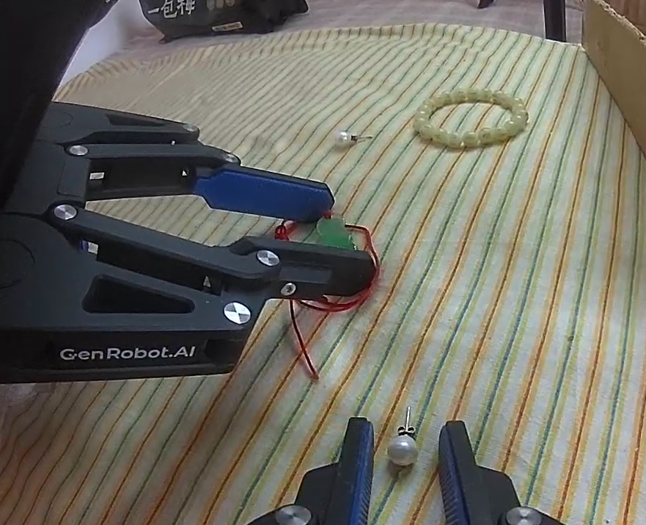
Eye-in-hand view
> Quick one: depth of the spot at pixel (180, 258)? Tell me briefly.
About 11.8 cm from the camera.
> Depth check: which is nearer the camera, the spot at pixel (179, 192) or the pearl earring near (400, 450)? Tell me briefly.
Looks like the pearl earring near (400, 450).
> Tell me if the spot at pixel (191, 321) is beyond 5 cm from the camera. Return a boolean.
true
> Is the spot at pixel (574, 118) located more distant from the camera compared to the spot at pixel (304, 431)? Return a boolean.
true
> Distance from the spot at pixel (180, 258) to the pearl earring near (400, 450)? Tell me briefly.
They're about 8.0 cm apart.
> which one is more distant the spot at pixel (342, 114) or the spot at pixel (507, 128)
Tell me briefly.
It would be the spot at pixel (342, 114).
